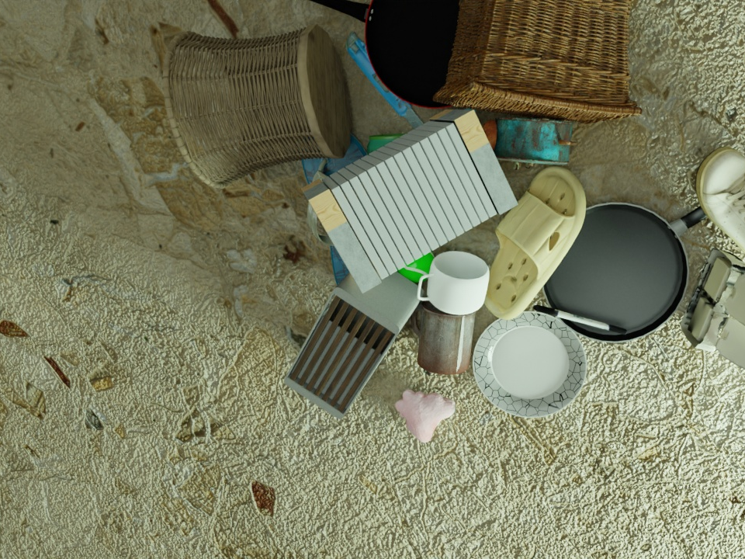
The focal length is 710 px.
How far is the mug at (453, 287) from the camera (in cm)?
111.8
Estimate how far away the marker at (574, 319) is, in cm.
113.0
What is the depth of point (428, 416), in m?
1.204
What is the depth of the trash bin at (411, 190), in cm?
100.6
